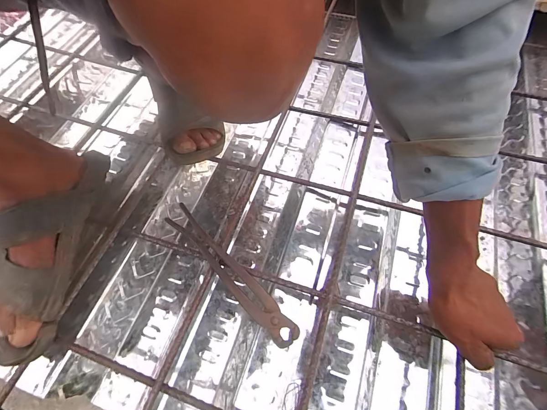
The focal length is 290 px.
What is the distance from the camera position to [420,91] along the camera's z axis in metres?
0.24

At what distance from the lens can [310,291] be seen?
0.35 m

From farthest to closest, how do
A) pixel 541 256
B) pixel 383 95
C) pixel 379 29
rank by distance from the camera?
pixel 541 256
pixel 383 95
pixel 379 29

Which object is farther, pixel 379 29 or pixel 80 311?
pixel 80 311

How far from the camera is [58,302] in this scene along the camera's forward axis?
1.038 ft

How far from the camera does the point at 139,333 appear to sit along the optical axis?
39.8 cm

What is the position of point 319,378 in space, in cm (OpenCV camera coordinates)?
(5.1, 19.4, 32.2)

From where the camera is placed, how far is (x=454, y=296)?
0.922 ft

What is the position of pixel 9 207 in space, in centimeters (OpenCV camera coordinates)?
(-28.5, 0.2, 31.0)

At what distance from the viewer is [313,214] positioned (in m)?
0.42

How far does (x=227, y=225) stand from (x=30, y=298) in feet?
0.83

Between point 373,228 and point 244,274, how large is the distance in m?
0.19

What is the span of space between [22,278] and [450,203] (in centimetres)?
43.3

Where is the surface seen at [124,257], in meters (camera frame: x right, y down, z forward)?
(-0.209, 0.074, 0.403)

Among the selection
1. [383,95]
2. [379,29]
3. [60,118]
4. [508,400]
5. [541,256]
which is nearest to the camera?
[379,29]

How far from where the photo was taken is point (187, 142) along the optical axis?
445 mm

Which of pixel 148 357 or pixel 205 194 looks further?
pixel 205 194

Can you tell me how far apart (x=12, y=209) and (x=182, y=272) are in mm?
213

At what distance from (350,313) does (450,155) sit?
0.717ft

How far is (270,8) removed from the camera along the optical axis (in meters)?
0.12

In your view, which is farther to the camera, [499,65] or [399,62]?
[399,62]

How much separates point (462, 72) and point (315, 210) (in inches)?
9.47

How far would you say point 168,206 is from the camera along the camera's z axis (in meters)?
0.46
